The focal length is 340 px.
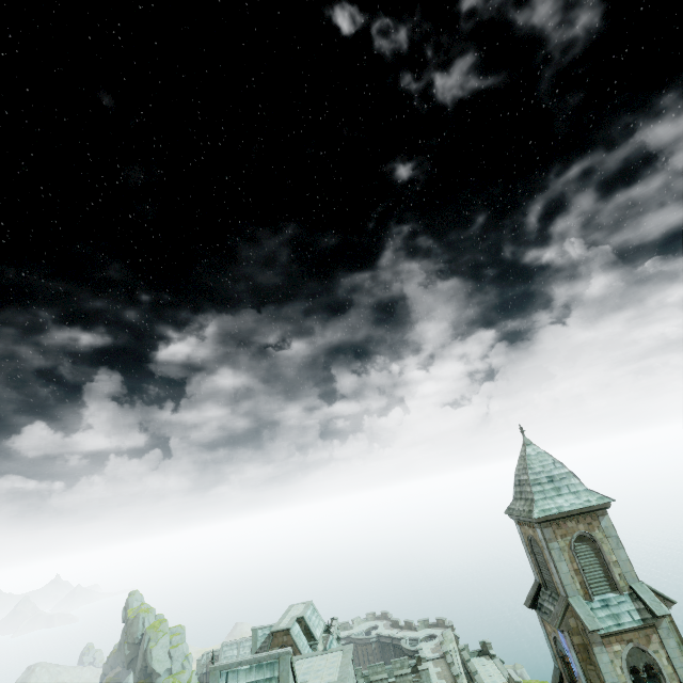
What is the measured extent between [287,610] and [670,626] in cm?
4180

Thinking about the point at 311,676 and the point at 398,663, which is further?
the point at 398,663

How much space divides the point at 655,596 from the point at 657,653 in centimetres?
308

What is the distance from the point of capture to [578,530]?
23766 millimetres

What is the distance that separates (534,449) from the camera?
27750 millimetres

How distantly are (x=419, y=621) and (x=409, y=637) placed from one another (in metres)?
3.76

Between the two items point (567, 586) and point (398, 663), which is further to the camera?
point (398, 663)

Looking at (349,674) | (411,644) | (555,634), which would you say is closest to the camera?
(555,634)

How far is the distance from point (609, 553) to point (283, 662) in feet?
76.1

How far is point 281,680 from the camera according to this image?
22156 mm

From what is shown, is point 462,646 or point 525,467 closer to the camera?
point 525,467

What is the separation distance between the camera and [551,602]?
24.3 m

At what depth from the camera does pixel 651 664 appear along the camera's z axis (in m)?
20.3

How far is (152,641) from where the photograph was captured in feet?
230

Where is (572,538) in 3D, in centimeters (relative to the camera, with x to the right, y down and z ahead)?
(1598, 1362, 2362)

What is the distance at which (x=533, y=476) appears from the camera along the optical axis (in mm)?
26203

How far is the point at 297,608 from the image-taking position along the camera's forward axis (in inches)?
1831

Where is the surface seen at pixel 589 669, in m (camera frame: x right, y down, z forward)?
(15.21, 20.12, 20.94)

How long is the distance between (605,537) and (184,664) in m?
86.2

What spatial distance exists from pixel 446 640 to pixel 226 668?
52985 mm

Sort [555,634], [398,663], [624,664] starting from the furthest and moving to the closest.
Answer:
1. [398,663]
2. [555,634]
3. [624,664]

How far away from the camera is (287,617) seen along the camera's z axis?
43.6 m

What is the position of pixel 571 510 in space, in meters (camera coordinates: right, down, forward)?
(16.25, 11.95, 24.12)
